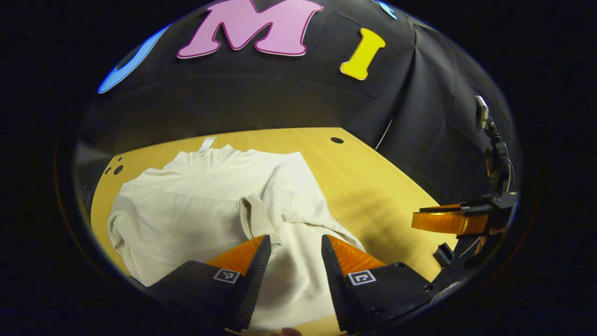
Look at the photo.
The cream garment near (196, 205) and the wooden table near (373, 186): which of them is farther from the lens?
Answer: The wooden table, I'd say.
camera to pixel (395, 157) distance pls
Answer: Somewhere near 63.9 cm.
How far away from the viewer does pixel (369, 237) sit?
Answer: 23.4 cm or so.
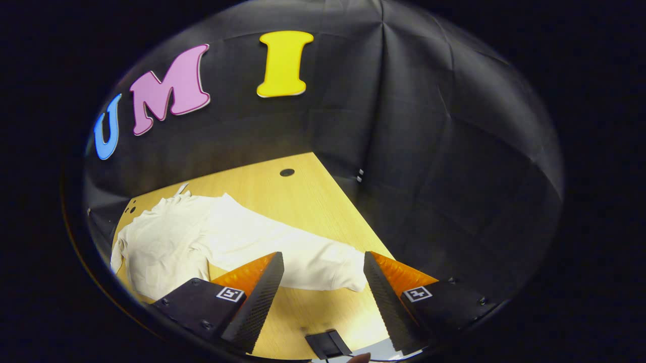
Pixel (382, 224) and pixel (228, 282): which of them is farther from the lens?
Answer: Pixel (382, 224), I'd say.
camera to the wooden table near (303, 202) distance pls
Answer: Somewhere near 44.6 cm.
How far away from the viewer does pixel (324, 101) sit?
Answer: 53.0 cm or so.
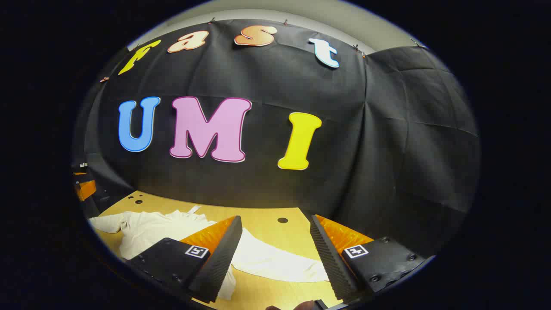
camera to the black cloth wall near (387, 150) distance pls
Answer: Somewhere near 54.3 cm.
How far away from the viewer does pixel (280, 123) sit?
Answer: 59.3 cm or so.
